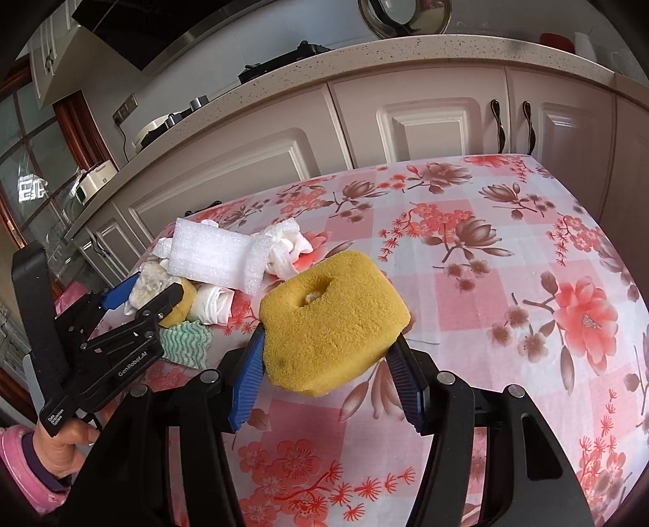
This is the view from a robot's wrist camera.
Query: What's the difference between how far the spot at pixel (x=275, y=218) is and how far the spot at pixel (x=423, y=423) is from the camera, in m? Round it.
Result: 0.29
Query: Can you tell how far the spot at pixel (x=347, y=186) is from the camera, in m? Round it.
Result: 0.35
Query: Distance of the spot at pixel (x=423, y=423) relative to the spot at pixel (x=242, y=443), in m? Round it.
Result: 0.14
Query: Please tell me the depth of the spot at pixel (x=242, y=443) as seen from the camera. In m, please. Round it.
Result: 0.14
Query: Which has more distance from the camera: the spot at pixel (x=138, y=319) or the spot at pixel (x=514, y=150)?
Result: spot at pixel (x=514, y=150)
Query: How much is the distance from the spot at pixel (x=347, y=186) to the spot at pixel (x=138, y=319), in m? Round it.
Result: 0.31
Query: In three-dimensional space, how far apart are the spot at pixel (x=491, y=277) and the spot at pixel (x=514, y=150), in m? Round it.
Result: 0.31
